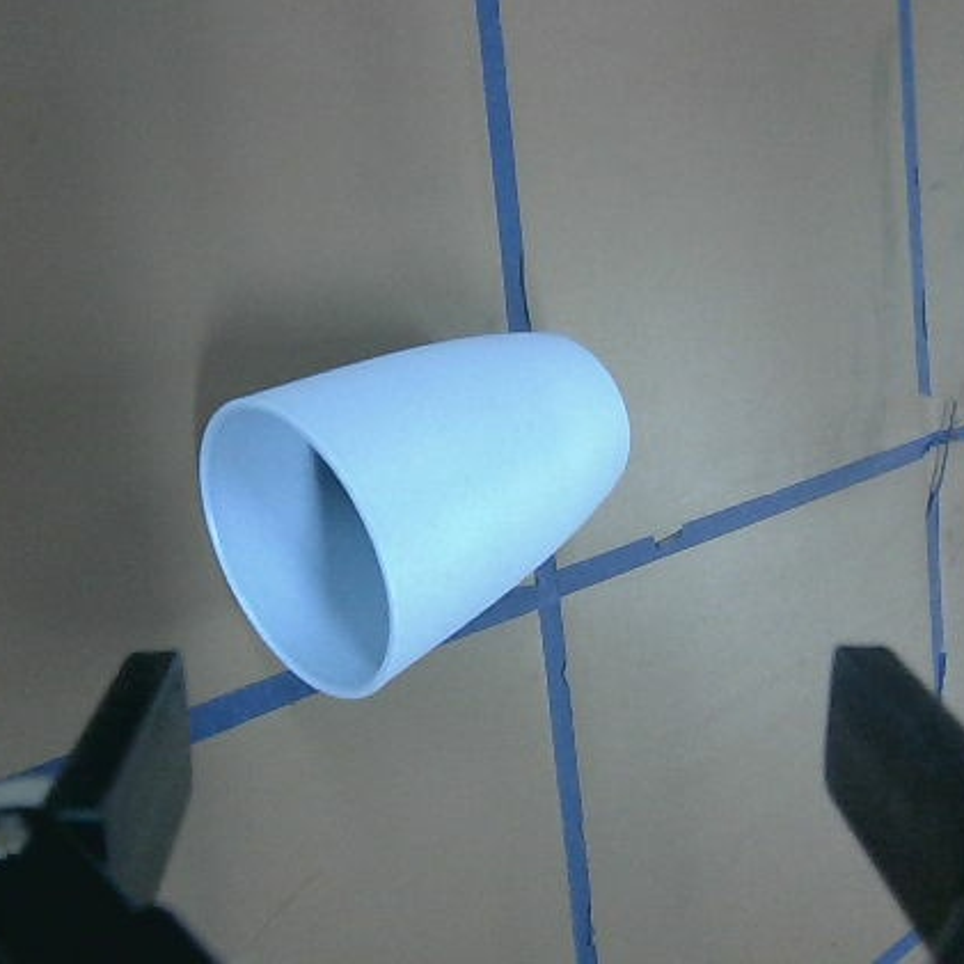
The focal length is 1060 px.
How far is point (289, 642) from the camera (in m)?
0.260
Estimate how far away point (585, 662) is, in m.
0.352
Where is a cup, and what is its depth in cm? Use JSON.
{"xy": [381, 493], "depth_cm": 22.0}
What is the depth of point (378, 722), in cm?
30.1
